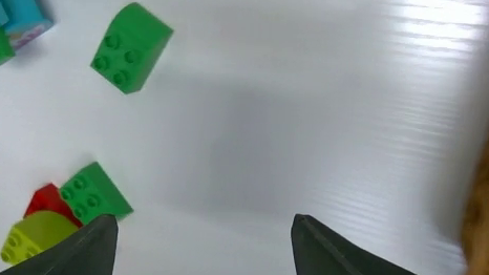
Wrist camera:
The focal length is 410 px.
Swiping the green brick located at (134,41) toward the gripper: left or right, from the camera's view?

right

If you're looking at the green brick located at (134,41) in the image and want to look at the yellow-green lego located at (37,233) next, which way do you shift your gaze, right or left?

left

